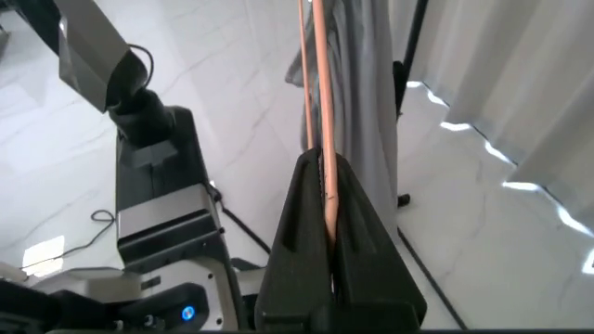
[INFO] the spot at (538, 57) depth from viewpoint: 1.07 meters.
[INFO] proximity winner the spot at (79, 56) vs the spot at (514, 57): The spot at (79, 56).
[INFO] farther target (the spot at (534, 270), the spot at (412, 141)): The spot at (412, 141).
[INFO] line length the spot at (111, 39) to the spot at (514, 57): 1.37 meters.
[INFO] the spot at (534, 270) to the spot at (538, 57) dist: 0.77 meters.
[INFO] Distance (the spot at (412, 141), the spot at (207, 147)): 1.06 meters.
